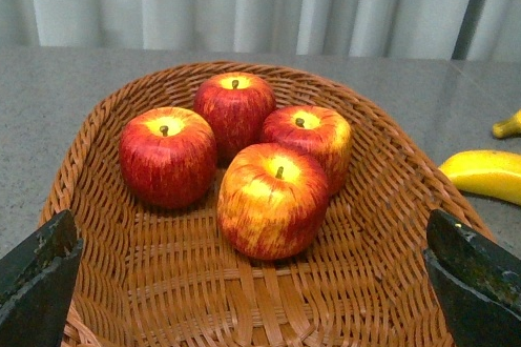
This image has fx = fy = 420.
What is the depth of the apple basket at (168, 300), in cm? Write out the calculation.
True span ≈ 23.9 cm
Edge pixels: (41, 218), (479, 218)
Apparent span = 479 - 41 = 438 px
Distance from the camera = focal length · true span / apparent span = 420 · 23.9 / 438 = 22.9 cm
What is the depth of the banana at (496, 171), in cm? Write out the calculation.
True span ≈ 3.8 cm
Edge pixels: (489, 196), (503, 151)
Apparent span = √((503 - 489)² + (196 - 151)²) = 47 px
Distance from the camera = focal length · true span / apparent span = 420 · 3.8 / 47 = 34.0 cm
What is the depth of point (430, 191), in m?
0.26
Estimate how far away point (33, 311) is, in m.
0.08
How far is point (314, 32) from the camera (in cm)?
64.3
